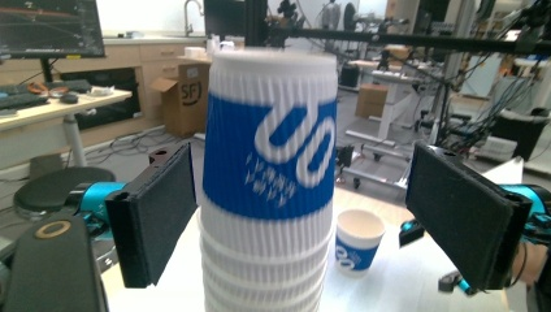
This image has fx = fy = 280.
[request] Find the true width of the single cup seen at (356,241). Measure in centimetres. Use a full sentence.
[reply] The single cup seen at (356,241) measures 6.6 centimetres across.
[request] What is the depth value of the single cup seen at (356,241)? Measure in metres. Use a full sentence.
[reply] In this image, the depth of the single cup seen at (356,241) is roughly 0.424 metres.
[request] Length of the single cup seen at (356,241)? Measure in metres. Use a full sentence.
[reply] Along its longest axis, the single cup seen at (356,241) measures 0.097 metres.
